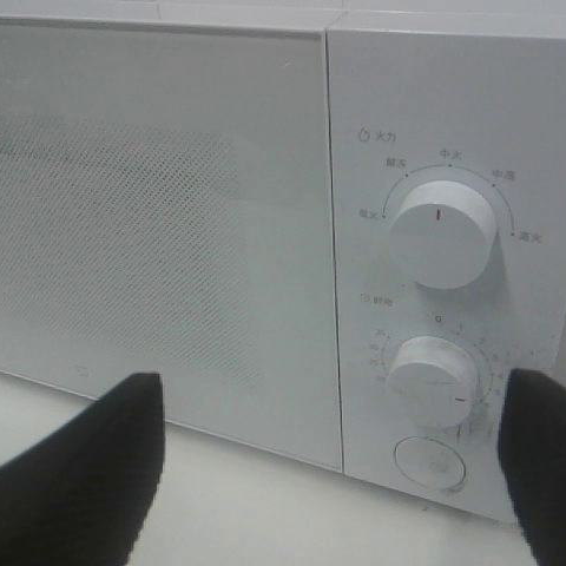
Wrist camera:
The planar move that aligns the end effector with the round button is 0.052m to the right and 0.130m down.
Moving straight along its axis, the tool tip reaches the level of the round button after 0.140m.
